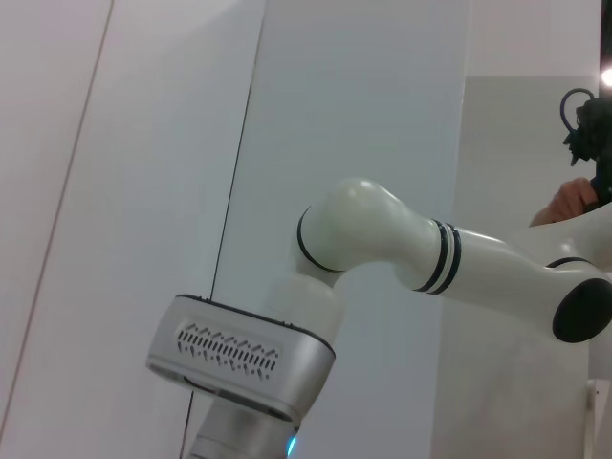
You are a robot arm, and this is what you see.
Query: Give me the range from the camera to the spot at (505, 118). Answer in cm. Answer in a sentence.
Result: Relative to the camera, the spot at (505, 118) sits at a depth of 191.8 cm.
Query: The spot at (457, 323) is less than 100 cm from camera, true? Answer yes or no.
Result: no
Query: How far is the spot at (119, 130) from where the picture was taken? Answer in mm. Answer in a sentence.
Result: From where the picture was taken, the spot at (119, 130) is about 722 mm away.
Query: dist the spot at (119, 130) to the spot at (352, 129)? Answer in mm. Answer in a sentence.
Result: The spot at (119, 130) and the spot at (352, 129) are 443 mm apart.
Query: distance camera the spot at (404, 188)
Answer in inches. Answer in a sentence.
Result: From where the picture was taken, the spot at (404, 188) is about 38.9 in away.
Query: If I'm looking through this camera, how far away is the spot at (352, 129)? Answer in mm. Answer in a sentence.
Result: From the viewpoint of this photo, the spot at (352, 129) is 1027 mm away.
